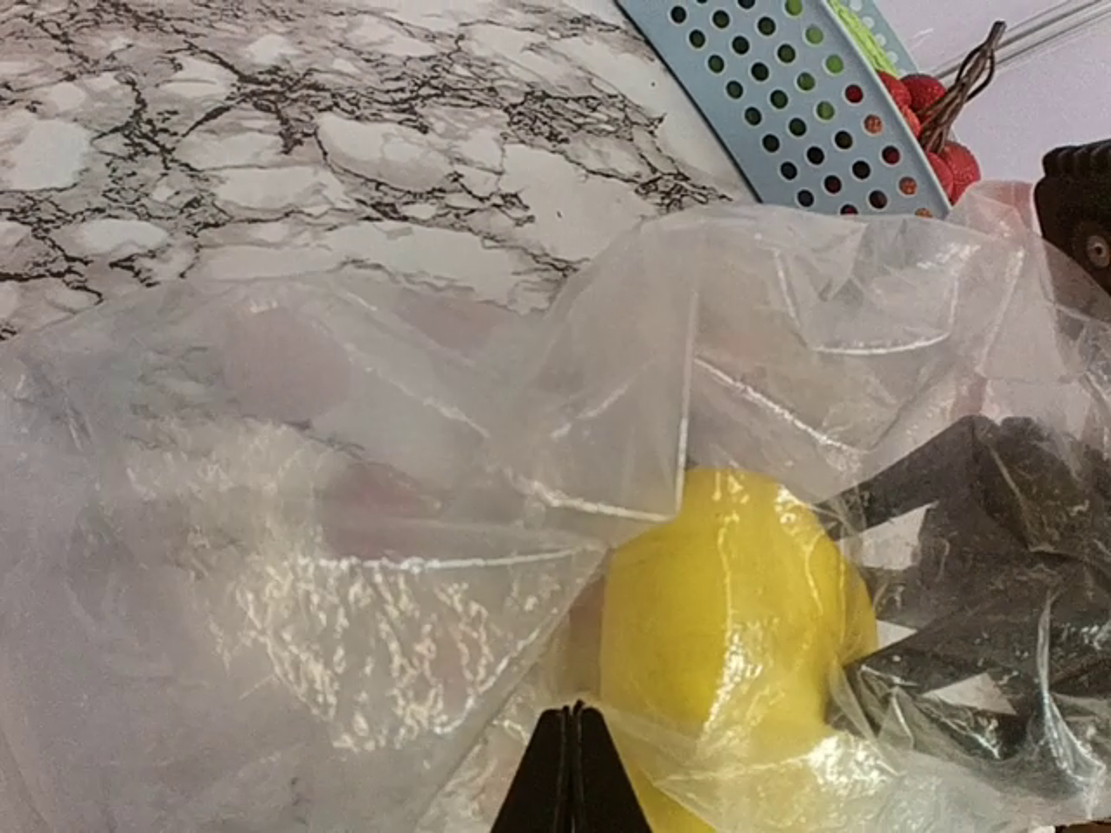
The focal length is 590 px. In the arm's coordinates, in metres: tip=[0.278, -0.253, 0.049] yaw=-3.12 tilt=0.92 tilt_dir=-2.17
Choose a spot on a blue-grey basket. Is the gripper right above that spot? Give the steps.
Blue-grey basket: at (773, 70)
Going straight down, the gripper lands at: (491, 708)
Offset right in the picture: about 0.105 m
Offset up in the picture: about 0.230 m
Picture right, in the arm's axes = (cos(yaw), sin(yaw)) = (cos(-3.12), sin(-3.12)) = (-1.000, -0.022)
Picture up, in the arm's axes = (-sin(yaw), cos(yaw)) = (0.022, -1.000)
Move = offset right * picture right + offset up * picture up = 0.105 * (-1.000, -0.022) + 0.230 * (0.022, -1.000) = (-0.100, -0.232) m
New position = tip + move = (0.278, -0.253) + (-0.100, -0.232) = (0.178, -0.485) m
Distance to move = sqrt((-0.100)^2 + (-0.232)^2) = 0.253 m
Lined up (within 0.02 m)? 0.253 >= 0.02, so no
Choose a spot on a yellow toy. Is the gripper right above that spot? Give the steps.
Yellow toy: at (735, 611)
Going straight down, the gripper lands at: (491, 708)
Offset right in the picture: about 0.019 m
Offset up in the picture: about 0.021 m
Picture right, in the arm's axes = (cos(yaw), sin(yaw)) = (cos(-3.12), sin(-3.12)) = (-1.000, -0.022)
Picture up, in the arm's axes = (-sin(yaw), cos(yaw)) = (0.022, -1.000)
Move = offset right * picture right + offset up * picture up = 0.019 * (-1.000, -0.022) + 0.021 * (0.022, -1.000) = (-0.019, -0.021) m
New position = tip + move = (0.278, -0.253) + (-0.019, -0.021) = (0.259, -0.274) m
Distance to move = sqrt((-0.019)^2 + (-0.021)^2) = 0.028 m
Lined up (within 0.02 m)? 0.028 >= 0.02, so no
